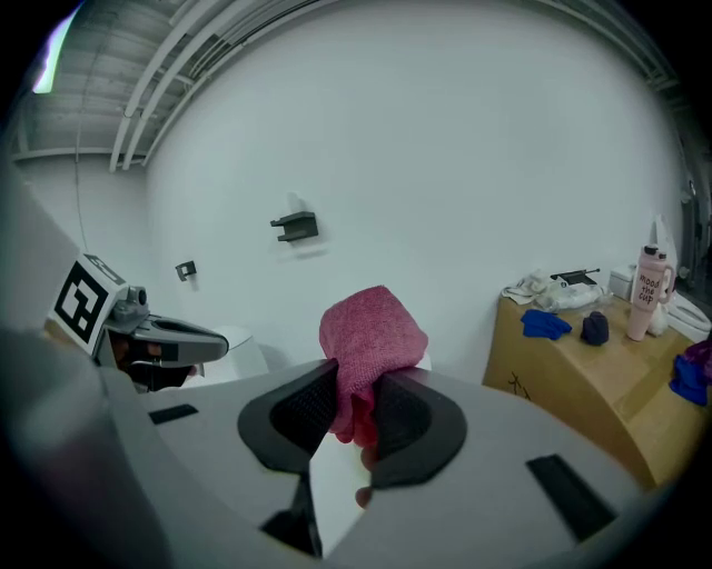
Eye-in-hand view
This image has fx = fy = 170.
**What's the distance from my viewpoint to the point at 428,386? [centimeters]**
6.4 centimeters.

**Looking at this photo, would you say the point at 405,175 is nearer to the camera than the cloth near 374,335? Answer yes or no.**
No.

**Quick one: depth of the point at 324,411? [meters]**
0.081 meters.

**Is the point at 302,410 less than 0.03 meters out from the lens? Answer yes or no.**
No.

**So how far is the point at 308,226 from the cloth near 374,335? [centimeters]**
61.9 centimeters.

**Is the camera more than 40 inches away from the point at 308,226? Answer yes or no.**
No.

